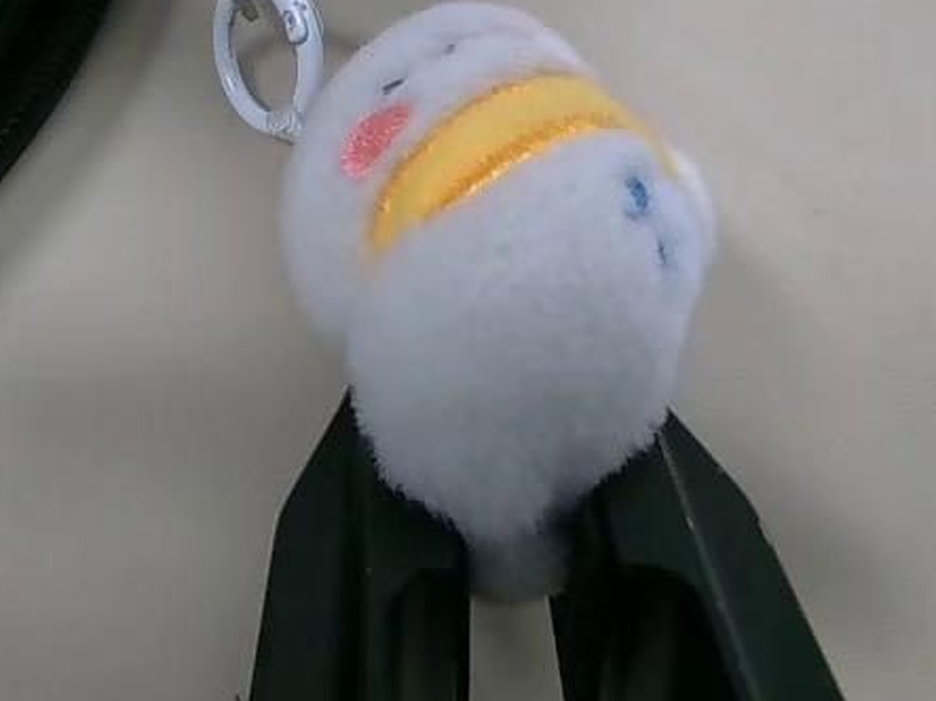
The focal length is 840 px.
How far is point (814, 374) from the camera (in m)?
0.104
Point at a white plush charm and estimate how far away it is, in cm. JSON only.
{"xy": [499, 243], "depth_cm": 6.2}
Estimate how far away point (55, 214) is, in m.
0.107
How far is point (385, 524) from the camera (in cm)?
6.2
